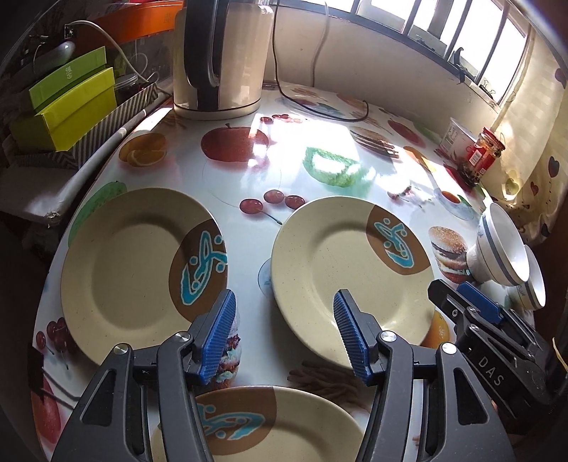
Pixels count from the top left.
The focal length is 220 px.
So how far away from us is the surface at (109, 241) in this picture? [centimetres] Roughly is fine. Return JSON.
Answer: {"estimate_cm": 14}
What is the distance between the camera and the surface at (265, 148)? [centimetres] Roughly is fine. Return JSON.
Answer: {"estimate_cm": 24}
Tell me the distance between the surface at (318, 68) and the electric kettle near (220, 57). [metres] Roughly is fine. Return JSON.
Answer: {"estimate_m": 0.34}
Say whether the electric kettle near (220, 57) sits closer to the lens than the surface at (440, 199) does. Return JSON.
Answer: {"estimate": true}
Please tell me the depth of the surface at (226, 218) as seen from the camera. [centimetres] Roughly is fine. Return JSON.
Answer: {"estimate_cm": 18}
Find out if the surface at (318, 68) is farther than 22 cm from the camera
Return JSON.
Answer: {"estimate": true}
